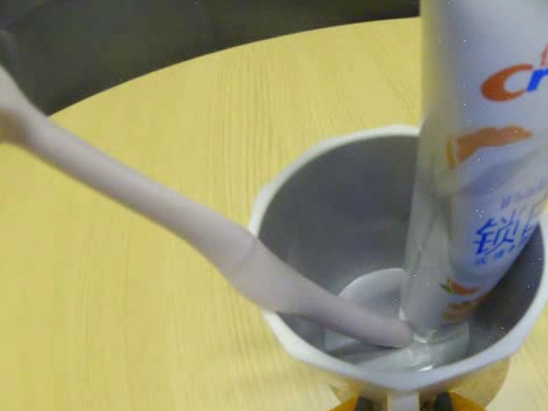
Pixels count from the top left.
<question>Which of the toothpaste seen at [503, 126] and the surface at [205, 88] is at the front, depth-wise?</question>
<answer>toothpaste seen at [503, 126]</answer>
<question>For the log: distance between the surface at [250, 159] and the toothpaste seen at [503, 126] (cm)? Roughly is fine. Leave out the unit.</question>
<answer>22</answer>
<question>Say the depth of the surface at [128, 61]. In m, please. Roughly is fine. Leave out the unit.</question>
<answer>0.52</answer>
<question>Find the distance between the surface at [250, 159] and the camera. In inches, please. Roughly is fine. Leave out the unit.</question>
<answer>11</answer>
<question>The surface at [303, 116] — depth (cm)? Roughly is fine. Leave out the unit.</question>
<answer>29</answer>
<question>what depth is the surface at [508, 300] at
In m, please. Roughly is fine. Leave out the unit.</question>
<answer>0.10</answer>
